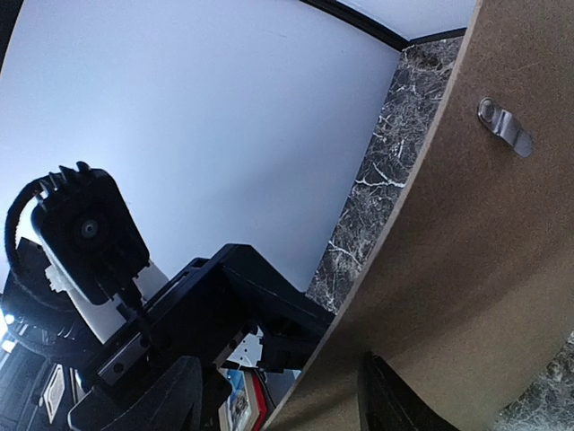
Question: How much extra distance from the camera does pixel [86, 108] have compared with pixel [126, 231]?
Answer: Approx. 45.6 cm

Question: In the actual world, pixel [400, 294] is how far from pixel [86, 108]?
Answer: Approx. 73.0 cm

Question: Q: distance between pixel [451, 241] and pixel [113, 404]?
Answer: Approx. 13.5 cm

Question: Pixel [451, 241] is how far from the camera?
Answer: Approx. 7.8 cm

